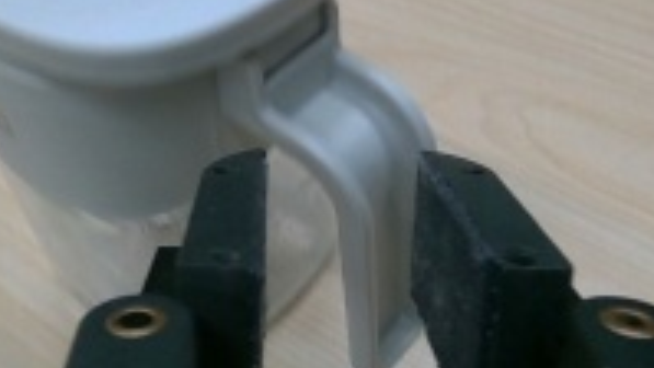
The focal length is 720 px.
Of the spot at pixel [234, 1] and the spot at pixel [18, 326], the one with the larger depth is the spot at pixel [18, 326].
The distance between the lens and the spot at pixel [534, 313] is 76 mm.
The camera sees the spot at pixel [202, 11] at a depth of 106 mm.
